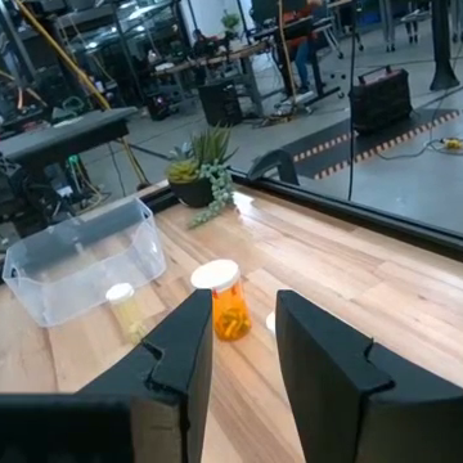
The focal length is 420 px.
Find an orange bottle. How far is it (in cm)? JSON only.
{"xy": [216, 277], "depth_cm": 38.5}
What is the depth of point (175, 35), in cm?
441.5
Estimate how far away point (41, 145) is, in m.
1.162
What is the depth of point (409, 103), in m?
3.517
